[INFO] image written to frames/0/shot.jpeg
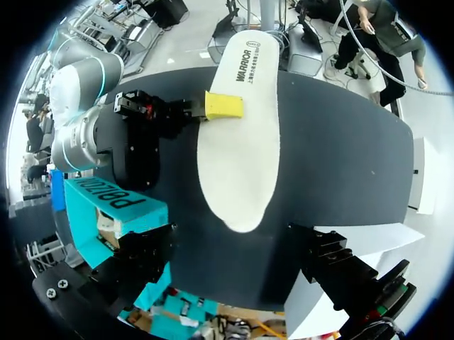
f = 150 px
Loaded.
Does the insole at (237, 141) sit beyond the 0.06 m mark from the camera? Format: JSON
{"value": true}

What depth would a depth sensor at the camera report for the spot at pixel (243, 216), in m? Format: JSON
{"value_m": 0.148}

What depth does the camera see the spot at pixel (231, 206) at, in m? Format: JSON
{"value_m": 0.149}

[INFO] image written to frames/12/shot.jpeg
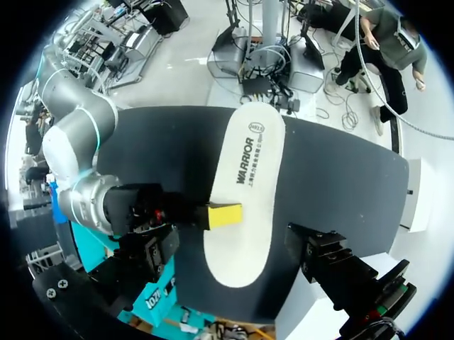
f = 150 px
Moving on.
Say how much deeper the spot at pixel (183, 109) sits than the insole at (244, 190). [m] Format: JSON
{"value_m": 0.191}

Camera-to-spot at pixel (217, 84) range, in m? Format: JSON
{"value_m": 0.994}

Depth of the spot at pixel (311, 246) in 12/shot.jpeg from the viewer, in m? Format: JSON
{"value_m": 0.065}

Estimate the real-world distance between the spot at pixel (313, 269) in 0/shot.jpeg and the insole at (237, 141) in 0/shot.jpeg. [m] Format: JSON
{"value_m": 0.124}

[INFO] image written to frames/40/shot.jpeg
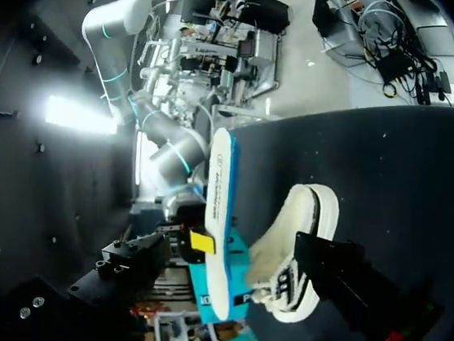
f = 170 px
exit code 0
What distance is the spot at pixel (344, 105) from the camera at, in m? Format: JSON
{"value_m": 0.860}

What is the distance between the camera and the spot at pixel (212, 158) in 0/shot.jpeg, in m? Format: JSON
{"value_m": 0.149}

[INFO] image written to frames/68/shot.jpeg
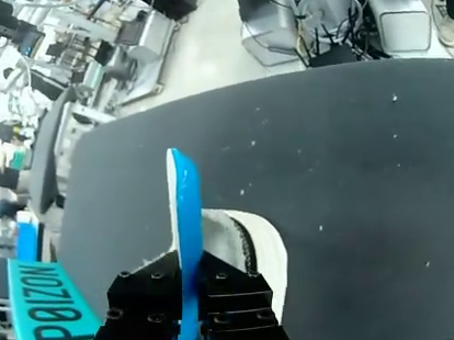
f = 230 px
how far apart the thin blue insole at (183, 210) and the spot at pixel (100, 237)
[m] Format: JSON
{"value_m": 0.322}

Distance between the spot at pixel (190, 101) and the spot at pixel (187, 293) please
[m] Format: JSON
{"value_m": 0.224}

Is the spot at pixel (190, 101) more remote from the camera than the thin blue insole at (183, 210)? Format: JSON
{"value": true}

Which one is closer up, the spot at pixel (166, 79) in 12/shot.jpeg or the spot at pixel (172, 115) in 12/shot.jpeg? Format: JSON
{"value": "spot at pixel (172, 115) in 12/shot.jpeg"}

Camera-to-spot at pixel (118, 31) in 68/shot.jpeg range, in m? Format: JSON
{"value_m": 1.535}

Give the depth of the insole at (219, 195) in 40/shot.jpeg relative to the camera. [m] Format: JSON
{"value_m": 0.170}

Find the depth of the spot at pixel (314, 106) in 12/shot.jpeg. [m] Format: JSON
{"value_m": 0.891}

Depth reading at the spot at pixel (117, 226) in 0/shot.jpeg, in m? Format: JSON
{"value_m": 0.203}

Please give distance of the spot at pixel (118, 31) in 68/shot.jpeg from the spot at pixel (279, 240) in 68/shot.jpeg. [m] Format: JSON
{"value_m": 2.056}

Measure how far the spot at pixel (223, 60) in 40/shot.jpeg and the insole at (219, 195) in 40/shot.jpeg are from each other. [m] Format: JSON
{"value_m": 3.824}

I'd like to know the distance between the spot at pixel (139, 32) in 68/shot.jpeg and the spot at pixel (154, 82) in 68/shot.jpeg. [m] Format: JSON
{"value_m": 0.453}

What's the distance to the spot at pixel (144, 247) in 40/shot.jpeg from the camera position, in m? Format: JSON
{"value_m": 0.073}

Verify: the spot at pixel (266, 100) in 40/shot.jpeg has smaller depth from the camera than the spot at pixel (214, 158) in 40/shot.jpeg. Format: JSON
{"value": false}

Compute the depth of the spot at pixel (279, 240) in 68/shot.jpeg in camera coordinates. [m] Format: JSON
{"value_m": 0.164}

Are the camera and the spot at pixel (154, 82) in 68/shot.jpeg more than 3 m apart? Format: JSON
{"value": false}

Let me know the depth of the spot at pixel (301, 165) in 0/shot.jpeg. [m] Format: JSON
{"value_m": 0.292}

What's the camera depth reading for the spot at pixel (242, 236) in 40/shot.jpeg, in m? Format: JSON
{"value_m": 0.539}

